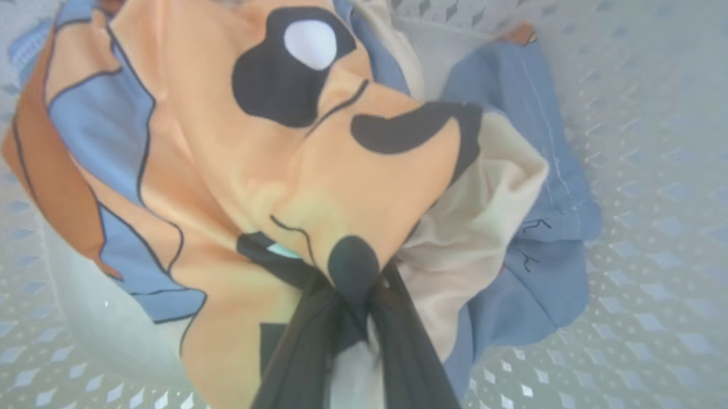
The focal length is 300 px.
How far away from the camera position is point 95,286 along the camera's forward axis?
5.29 inches

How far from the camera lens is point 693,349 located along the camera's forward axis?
0.132 metres

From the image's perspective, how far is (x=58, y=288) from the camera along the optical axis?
122mm

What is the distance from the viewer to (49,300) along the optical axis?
4.67 inches

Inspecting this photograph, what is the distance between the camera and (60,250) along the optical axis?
4.84 inches

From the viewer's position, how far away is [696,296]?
0.437 feet
